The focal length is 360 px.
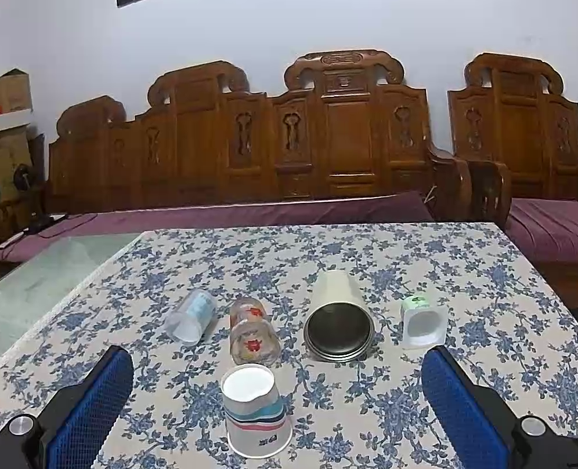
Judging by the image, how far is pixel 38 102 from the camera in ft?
5.922

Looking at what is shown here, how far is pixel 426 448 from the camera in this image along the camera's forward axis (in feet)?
0.997

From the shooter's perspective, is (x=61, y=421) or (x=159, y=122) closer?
(x=61, y=421)

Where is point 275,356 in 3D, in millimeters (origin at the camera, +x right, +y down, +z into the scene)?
(-18, 167, 470)

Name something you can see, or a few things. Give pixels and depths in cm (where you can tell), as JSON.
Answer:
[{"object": "clear plastic cup", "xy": [193, 317]}, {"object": "cream steel-lined tumbler", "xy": [338, 325], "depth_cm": 46.6}, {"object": "paper cup", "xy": [256, 412], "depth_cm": 30.2}, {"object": "printed glass", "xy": [253, 338]}, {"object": "small green cup", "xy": [422, 322], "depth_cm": 44.8}]

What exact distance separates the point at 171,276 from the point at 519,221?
1.086 meters

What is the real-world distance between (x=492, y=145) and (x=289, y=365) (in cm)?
140.3

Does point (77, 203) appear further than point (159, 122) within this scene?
Yes

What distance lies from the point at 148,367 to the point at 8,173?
6.351 ft

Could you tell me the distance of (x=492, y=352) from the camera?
1.381 ft

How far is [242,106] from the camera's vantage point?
157.5 centimetres

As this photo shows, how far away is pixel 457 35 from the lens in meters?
1.307

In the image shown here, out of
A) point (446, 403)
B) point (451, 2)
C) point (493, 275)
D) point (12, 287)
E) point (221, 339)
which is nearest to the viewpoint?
point (446, 403)

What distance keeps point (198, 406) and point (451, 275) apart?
49.9cm

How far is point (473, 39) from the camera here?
1293mm

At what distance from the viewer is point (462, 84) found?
1381 millimetres

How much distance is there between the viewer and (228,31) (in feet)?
4.917

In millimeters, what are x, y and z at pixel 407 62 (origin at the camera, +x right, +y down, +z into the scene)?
(531, -768, 1403)
